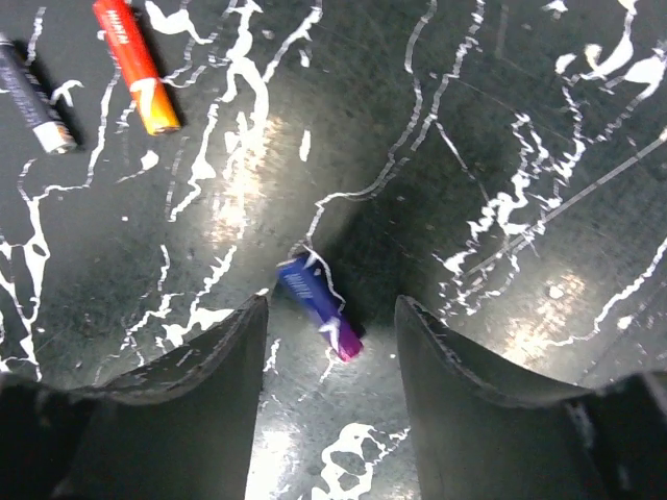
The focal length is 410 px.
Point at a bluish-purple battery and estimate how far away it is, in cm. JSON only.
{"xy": [297, 276], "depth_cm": 15.2}
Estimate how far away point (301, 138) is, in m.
0.142
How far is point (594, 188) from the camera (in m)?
0.133
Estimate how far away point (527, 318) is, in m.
0.148
